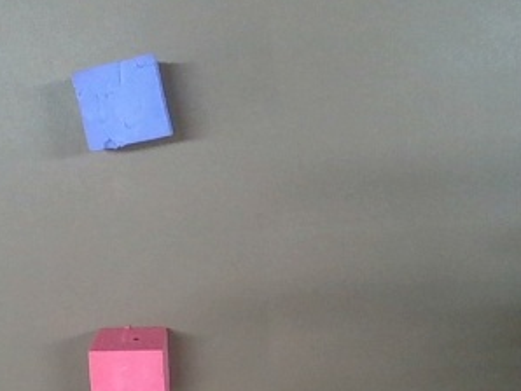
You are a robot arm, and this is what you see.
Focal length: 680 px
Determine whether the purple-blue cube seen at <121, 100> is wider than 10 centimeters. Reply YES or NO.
NO

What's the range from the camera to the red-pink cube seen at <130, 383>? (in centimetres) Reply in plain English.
54.6 centimeters or so.

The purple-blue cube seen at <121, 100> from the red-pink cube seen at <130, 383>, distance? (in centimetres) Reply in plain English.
Close to 22.0 centimeters.

